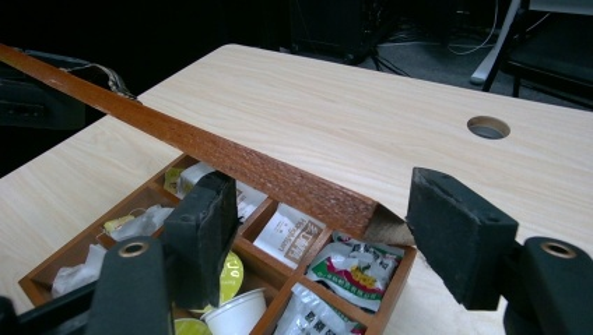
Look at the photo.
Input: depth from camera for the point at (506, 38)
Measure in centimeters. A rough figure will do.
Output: 93 centimeters or so.
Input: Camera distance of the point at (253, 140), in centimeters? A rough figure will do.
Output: It's 42 centimeters away.
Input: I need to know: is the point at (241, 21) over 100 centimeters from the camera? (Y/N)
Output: Y
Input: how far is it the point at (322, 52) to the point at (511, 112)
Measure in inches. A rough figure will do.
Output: 59 inches or so.
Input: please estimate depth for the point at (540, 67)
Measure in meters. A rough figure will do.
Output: The camera is 0.85 meters from the point at (540, 67).
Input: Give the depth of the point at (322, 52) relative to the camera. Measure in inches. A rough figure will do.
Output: Estimated at 69 inches.
